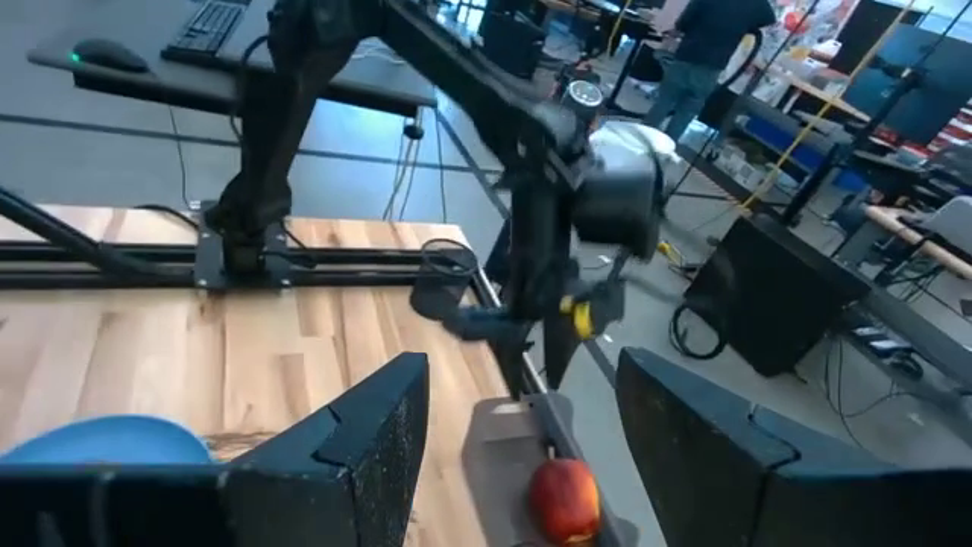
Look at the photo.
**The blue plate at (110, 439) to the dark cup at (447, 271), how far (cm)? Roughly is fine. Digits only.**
46

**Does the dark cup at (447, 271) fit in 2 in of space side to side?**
no

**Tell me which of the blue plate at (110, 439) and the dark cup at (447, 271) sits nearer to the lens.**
blue plate

